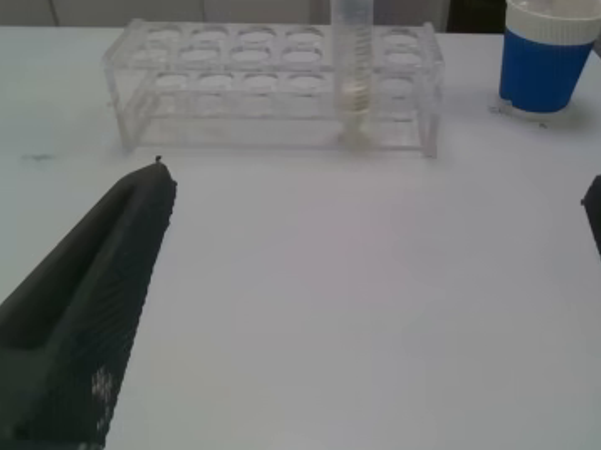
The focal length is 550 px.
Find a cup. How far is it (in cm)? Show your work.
Location: (551, 27)
Opposite edges: (505, 46), (588, 53)
Span in pixels = √((588 − 505)² + (53 − 46)²) = 83 px
Actual span ≈ 6.3 cm
Depth = focal length × actual span / span in pixels = 550 × 6.3 / 83 = 41.7 cm
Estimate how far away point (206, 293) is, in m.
0.31
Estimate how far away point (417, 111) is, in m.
0.42
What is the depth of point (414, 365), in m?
0.27
